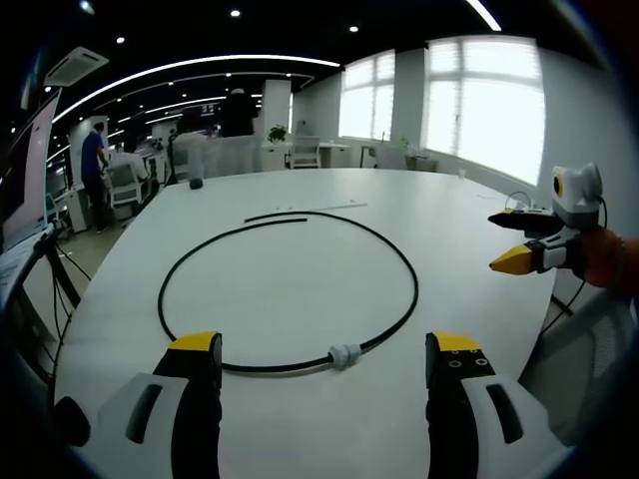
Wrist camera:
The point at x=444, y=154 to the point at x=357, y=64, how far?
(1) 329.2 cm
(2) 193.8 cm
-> (1)
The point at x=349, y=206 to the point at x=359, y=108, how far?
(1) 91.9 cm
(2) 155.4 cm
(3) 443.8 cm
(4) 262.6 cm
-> (3)
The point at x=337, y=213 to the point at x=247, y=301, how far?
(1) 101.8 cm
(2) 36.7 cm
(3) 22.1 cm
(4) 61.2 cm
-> (2)
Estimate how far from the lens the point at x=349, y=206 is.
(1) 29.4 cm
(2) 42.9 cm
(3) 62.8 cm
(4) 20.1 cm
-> (3)
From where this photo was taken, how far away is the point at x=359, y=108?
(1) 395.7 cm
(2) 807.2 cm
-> (1)
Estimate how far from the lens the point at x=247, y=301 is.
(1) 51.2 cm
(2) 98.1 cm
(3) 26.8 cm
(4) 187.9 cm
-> (3)
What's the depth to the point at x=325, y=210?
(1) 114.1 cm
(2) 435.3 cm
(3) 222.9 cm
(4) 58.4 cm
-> (4)
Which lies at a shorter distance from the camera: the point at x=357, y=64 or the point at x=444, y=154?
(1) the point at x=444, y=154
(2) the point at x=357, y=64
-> (1)
